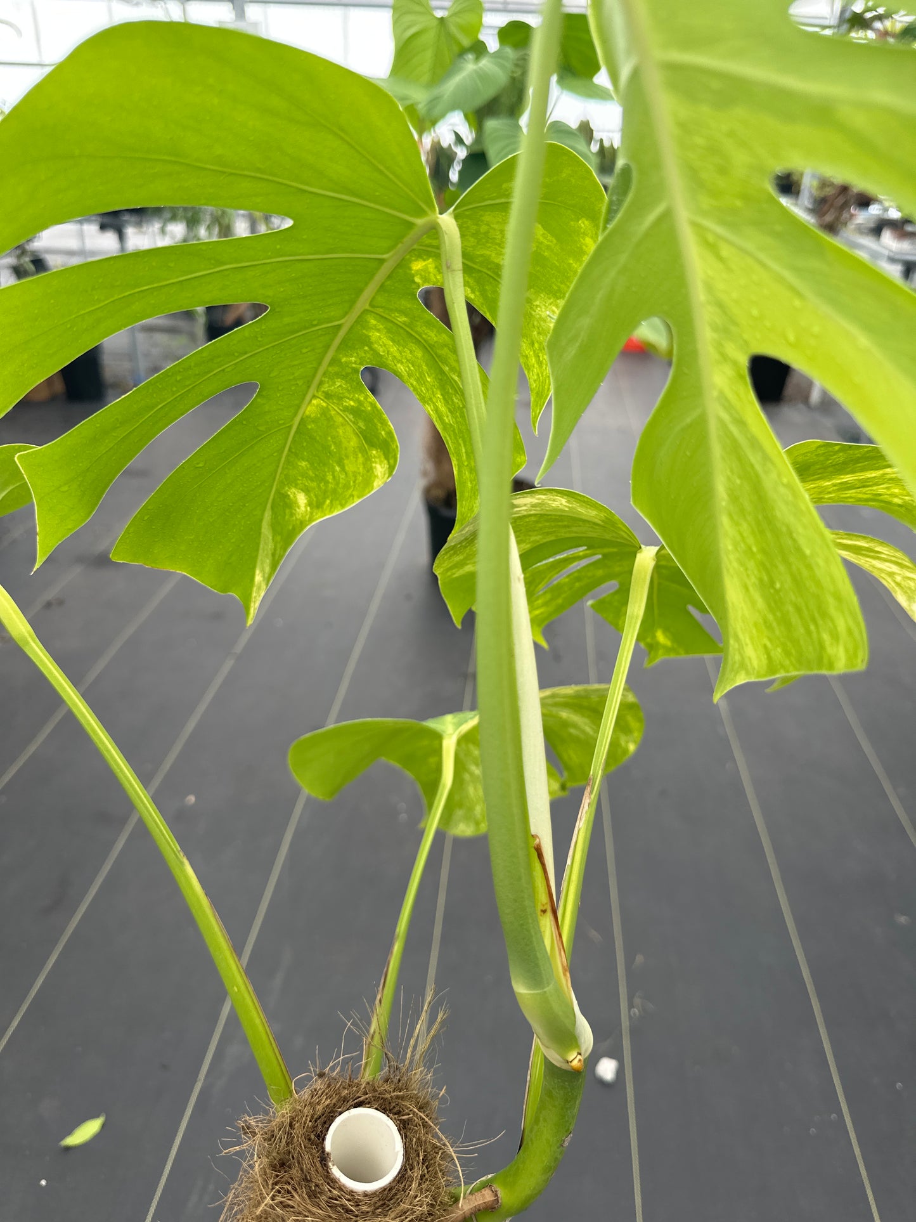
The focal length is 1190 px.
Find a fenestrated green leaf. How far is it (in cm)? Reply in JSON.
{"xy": [426, 751], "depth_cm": 65.3}
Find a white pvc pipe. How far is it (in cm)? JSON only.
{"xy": [364, 1149], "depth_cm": 44.9}
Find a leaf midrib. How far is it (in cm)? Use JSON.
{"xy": [322, 368], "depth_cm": 53.2}
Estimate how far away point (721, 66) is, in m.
0.319
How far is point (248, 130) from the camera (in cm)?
38.0
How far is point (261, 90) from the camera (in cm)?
36.5
